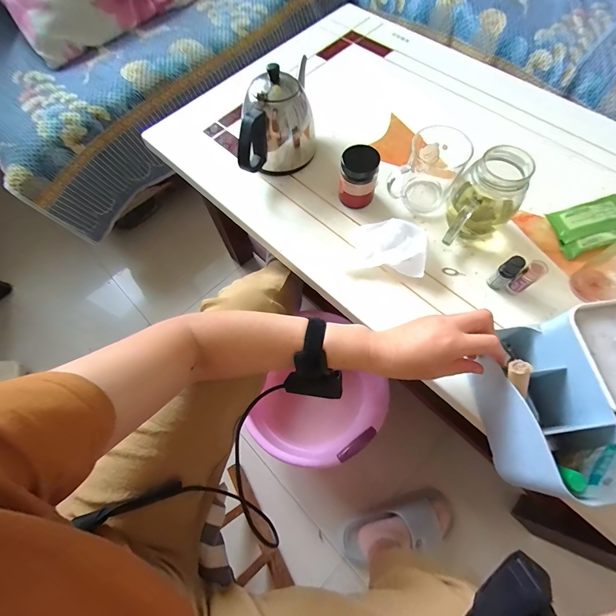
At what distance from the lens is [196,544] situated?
44.7cm

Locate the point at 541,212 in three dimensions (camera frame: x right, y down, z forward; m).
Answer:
(0.390, -0.160, 0.517)

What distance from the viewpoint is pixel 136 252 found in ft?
3.741

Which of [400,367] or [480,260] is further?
[480,260]

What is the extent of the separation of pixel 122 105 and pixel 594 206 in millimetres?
1038

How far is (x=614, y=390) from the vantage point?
12.01 inches

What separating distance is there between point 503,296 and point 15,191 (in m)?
1.055

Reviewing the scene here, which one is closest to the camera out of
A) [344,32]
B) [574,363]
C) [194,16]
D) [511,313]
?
[574,363]

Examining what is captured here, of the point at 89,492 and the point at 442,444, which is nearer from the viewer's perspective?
the point at 89,492

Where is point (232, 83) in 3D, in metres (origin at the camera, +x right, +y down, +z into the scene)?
(-0.161, -0.476, 0.657)

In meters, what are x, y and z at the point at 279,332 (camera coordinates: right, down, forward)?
(-0.032, 0.027, 0.348)

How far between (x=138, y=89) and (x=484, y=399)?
1.058m

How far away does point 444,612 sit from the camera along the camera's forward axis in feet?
1.047

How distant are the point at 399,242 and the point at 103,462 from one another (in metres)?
0.503

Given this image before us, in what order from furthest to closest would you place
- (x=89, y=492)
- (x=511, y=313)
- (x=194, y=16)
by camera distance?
(x=194, y=16) → (x=511, y=313) → (x=89, y=492)

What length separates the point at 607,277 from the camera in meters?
0.446

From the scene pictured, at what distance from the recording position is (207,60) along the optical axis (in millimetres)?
883

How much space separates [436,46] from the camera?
2.376 feet

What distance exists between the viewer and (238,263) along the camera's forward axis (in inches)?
41.36

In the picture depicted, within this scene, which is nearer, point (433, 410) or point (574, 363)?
point (574, 363)

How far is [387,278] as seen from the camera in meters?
0.481

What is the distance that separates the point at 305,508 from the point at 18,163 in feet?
3.789

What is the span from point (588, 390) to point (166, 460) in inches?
19.44
